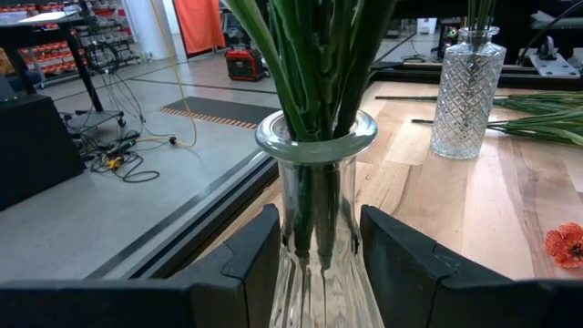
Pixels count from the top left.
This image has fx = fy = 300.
Would it be wrong to say the diamond-cut vase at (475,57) is in the right half of the picture? -> No
Suppose the picture is rotated 270 degrees counterclockwise. Is the orange petal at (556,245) then in the top or bottom half? -> Bottom
Would swinging the camera left bring the diamond-cut vase closer to the middle of the image? -> No
Which side of the gripper, right or left, faces away from the orange petal in the camera image? -> Left
